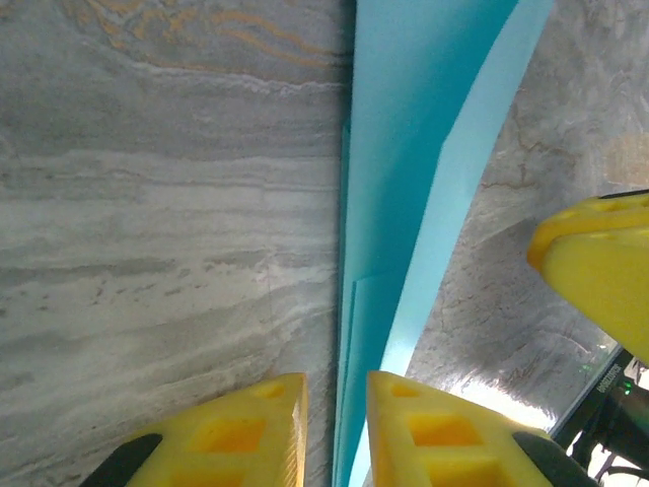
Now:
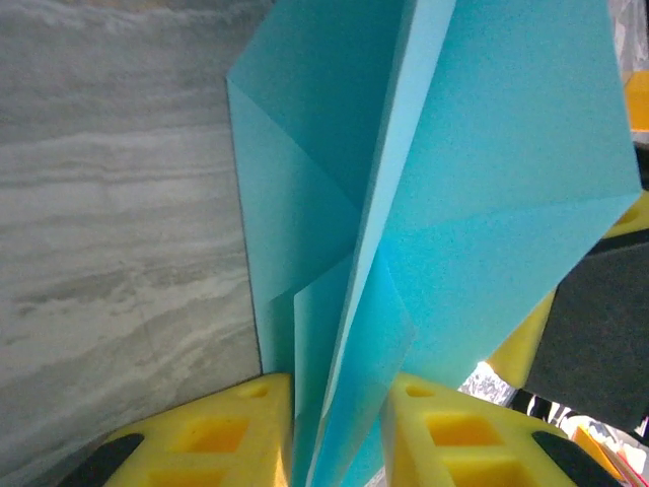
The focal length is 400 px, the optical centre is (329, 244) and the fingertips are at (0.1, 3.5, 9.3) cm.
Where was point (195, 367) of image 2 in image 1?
[294, 334]
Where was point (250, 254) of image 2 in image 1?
[342, 253]
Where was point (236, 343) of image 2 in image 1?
[324, 322]
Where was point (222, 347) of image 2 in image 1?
[314, 322]
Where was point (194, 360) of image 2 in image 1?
[295, 328]
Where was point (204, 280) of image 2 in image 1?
[310, 267]
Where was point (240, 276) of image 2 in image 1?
[333, 269]
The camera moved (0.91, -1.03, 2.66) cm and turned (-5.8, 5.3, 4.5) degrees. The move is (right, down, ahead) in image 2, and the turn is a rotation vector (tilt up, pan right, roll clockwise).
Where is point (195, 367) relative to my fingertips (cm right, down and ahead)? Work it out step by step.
Same point in image 1: (294, 334)
Lens distortion: small
With the camera's turn undone = (294, 334) rotated by (5.8, -5.3, -4.5) degrees = (263, 297)
Disparity in y = 297 - 367 = -70 px
Pixels from centre = 297 - 244 = 53 px
Depth = (focal length * move down - pixels from centre * move ahead) / disparity = (400 * (-1.03) - 53 * 2.66) / (-70) = (-412 - 140.98) / (-70) = -552.98 / (-70) = 7.9 cm
Right of the camera = (x - centre x) * depth / focal length = (195 - 329) * 7.9 / 400 = -2.6 cm
Down from the camera = (y - centre y) * depth / focal length = (367 - 244) * 7.9 / 400 = 2.4 cm
From the fingertips = (right, down, depth) - fingertips = (-2.6, 2.4, 7.9) - (0.1, 3.5, 9.3) = (-2.7, -1.1, -1.4) cm
Would the fingertips close on that exact spot? maybe
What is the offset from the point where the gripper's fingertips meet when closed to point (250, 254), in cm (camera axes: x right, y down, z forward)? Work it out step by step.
Same point in image 1: (342, 253)
Lens distortion: small
With the camera's turn undone = (342, 253) rotated by (5.8, -5.3, -4.5) degrees = (304, 213)
Disparity in x = 304 - 250 = 54 px
Pixels from centre = 304 - 329 = -25 px
Depth = (focal length * move right - pixels from centre * move ahead) / disparity = (400 * 0.91 - (-25) * 2.66) / 54 = (364 - (-66.5)) / 54 = 430.5 / 54 = 8.0 cm
Right of the camera = (x - centre x) * depth / focal length = (250 - 329) * 8.0 / 400 = -1.6 cm
Down from the camera = (y - centre y) * depth / focal length = (254 - 244) * 8.0 / 400 = 0.2 cm
From the fingertips = (right, down, depth) - fingertips = (-1.6, 0.2, 8.0) - (0.1, 3.5, 9.3) = (-1.7, -3.3, -1.3) cm
Would the fingertips close on that exact spot? no
